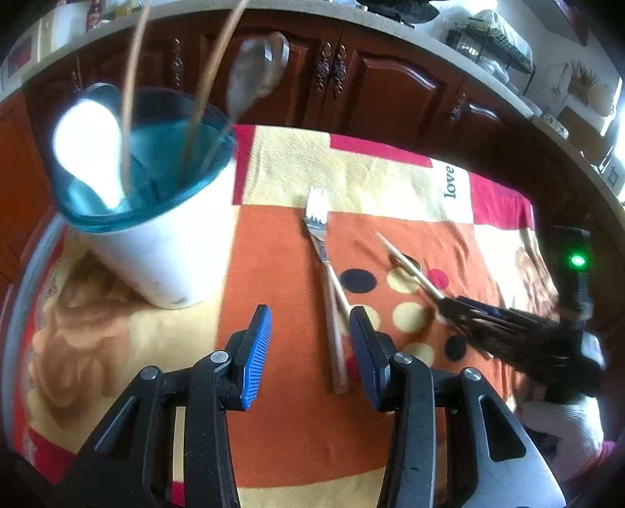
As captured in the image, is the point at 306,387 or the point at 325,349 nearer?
the point at 306,387

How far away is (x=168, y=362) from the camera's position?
5.81 inches

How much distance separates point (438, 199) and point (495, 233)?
0.470 feet

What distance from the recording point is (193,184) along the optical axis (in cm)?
9.9

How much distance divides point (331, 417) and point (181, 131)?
0.240 m

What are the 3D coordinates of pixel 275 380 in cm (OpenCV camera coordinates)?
(-2.5, 9.2, 15.9)

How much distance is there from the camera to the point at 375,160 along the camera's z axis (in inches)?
11.53

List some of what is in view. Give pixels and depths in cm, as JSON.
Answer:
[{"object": "patterned cloth", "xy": [352, 172], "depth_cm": 28.8}]

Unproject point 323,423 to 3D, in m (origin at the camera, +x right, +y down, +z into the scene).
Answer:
(0.011, 0.122, 0.145)

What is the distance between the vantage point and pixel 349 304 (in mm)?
210

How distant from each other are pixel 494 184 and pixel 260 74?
17.84 inches

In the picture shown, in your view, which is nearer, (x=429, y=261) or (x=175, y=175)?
(x=175, y=175)

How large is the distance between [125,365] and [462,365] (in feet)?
0.997

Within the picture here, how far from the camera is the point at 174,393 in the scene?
0.204 feet

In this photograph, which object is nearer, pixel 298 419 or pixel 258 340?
pixel 258 340

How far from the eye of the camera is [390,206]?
0.970 feet

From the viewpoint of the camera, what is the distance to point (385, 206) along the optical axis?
294 millimetres

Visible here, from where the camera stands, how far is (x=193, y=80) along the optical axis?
1.542 feet
